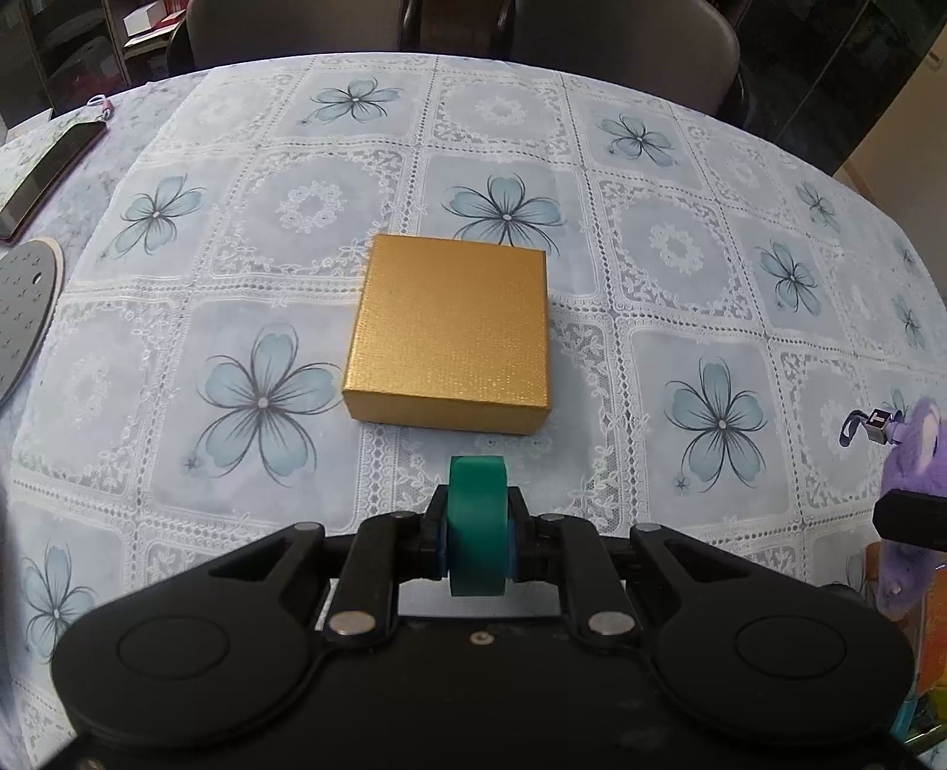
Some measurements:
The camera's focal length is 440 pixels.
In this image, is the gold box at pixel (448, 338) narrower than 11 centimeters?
yes

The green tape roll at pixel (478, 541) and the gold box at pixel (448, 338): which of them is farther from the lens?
the gold box

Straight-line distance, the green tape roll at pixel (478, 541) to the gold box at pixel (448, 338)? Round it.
9 centimeters

